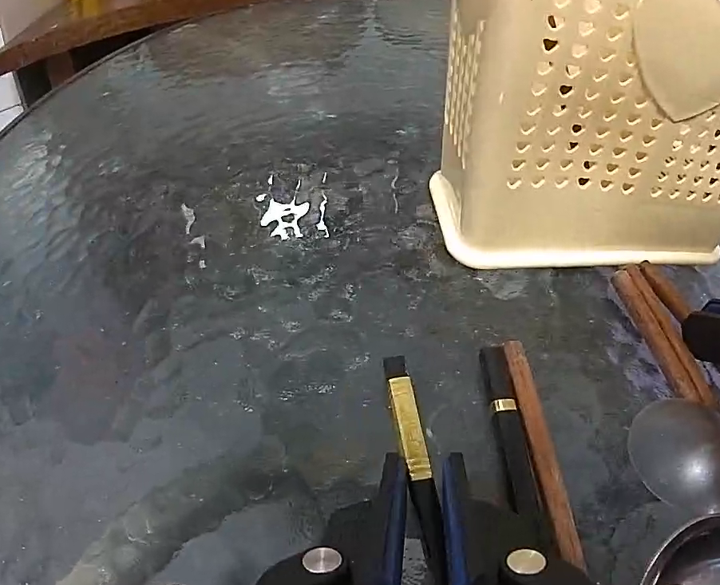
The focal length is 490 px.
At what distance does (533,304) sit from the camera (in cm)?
17.0

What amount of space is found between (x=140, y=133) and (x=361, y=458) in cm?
24.1

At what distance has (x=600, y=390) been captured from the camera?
0.475 feet

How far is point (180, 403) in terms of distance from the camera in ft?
0.48

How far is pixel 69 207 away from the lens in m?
0.22

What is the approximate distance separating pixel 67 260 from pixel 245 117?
0.13m

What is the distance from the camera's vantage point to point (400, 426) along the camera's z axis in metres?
0.14

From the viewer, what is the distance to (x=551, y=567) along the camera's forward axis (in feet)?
0.22

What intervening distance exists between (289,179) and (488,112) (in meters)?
0.11

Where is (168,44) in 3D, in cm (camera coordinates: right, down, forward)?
(-18.3, -23.1, 38.9)

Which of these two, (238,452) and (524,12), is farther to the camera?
(238,452)

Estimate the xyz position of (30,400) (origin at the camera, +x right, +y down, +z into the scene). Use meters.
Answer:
(-0.123, 0.035, 0.148)

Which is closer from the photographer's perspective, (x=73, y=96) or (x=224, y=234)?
(x=224, y=234)

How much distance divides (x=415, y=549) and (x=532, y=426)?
0.161 feet

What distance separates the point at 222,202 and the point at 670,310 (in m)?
0.20

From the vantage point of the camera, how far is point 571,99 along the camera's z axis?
128 millimetres

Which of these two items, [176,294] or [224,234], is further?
[224,234]

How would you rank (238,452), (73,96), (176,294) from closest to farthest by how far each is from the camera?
(238,452), (176,294), (73,96)

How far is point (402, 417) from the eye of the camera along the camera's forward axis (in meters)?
0.14

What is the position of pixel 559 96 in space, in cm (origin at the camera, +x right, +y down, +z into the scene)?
(5.6, -5.9, 12.7)

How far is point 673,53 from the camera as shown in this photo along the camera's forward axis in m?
0.11

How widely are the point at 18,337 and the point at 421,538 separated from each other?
0.17 meters

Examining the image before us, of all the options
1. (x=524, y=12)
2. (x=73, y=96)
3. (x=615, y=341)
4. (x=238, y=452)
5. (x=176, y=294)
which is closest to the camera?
(x=524, y=12)
